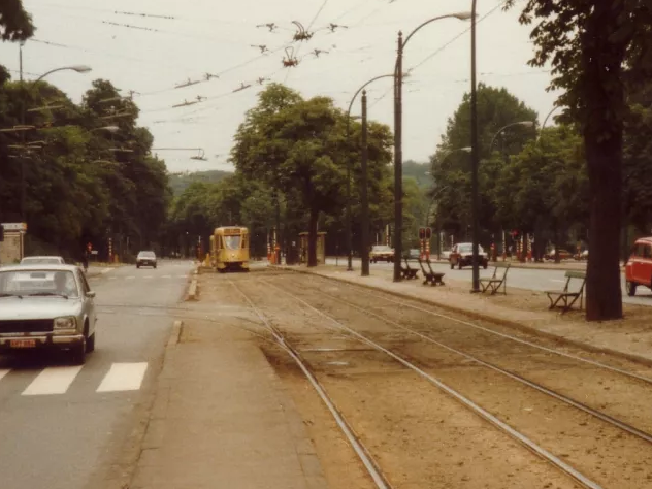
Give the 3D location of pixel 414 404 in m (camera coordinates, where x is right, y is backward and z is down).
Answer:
(1.00, -13.01, 1.81)

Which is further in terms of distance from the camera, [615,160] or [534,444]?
[615,160]

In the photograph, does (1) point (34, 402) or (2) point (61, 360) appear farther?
(2) point (61, 360)

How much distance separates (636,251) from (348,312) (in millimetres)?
10958

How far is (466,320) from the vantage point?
86.3 ft

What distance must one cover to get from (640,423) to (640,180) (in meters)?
57.7

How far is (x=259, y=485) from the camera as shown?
8.23m

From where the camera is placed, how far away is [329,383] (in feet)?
49.5

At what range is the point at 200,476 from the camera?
28.2 ft

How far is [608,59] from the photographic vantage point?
2163cm

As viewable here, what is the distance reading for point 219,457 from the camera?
30.8ft

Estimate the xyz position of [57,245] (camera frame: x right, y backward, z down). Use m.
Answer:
(-17.34, -73.42, 0.04)

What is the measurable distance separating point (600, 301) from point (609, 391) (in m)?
10.2

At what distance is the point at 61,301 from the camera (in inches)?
684

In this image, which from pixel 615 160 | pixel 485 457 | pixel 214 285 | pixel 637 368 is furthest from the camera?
pixel 214 285

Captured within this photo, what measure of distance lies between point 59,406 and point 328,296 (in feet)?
82.9

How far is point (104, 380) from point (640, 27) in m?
11.1

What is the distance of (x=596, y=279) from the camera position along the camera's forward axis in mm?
23971

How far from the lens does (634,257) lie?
117 ft

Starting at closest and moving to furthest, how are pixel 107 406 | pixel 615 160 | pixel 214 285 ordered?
pixel 107 406 < pixel 615 160 < pixel 214 285

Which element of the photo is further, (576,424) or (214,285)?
(214,285)

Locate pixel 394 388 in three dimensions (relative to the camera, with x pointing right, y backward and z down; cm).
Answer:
(86, -1446, 181)

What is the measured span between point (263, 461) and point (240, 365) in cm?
726
